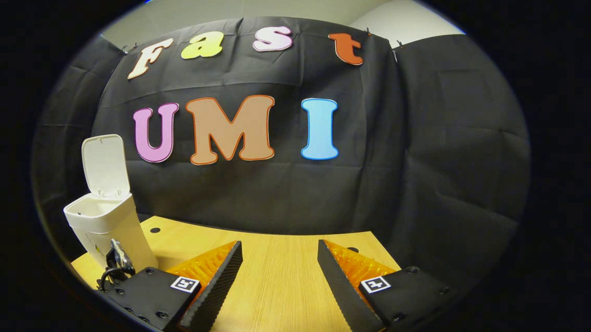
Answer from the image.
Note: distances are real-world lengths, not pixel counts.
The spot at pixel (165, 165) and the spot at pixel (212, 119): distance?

0.331 meters.

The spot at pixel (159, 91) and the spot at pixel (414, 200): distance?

1.398 meters.

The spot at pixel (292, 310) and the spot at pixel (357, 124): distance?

0.788 meters.

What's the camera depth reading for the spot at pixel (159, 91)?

0.550 meters.

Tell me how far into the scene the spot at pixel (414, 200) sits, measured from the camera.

0.706 meters.

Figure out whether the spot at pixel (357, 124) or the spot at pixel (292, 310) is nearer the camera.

The spot at pixel (292, 310).

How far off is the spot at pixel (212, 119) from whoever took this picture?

0.631 meters.

